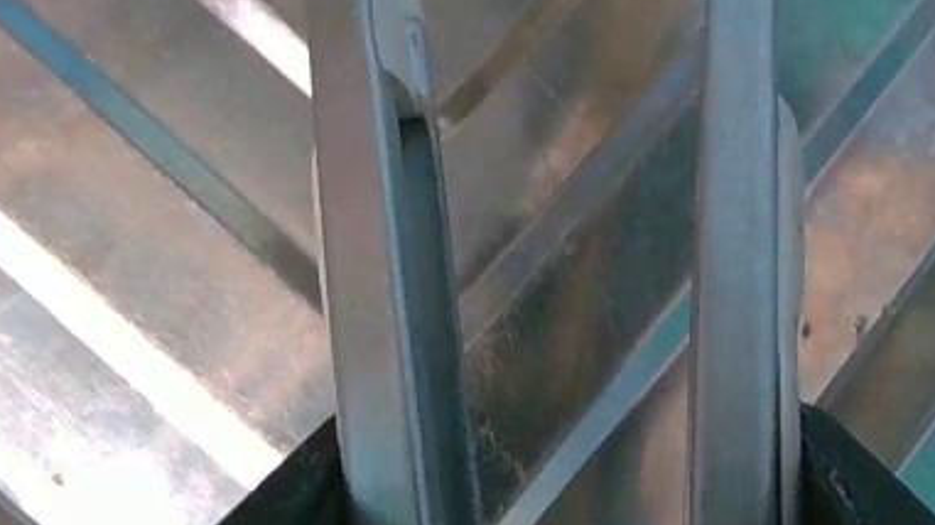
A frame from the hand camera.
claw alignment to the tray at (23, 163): Left 7.5 cm, then up 0.9 cm
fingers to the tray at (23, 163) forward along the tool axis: 4.2 cm
